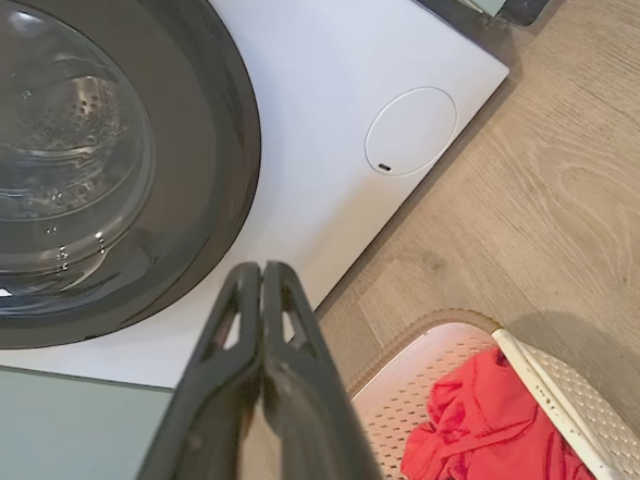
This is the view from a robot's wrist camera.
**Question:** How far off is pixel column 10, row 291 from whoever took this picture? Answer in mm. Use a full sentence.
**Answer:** The range from the camera to pixel column 10, row 291 is 555 mm.

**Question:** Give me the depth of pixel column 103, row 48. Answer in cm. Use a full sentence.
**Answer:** Seen from the camera, pixel column 103, row 48 lies at a depth of 41.9 cm.

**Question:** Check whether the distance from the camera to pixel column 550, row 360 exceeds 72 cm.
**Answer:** No

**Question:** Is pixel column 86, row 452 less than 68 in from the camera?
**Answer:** Yes

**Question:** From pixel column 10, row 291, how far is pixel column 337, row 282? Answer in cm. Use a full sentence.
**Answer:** The distance separating pixel column 10, row 291 and pixel column 337, row 282 is roughly 42.2 cm.

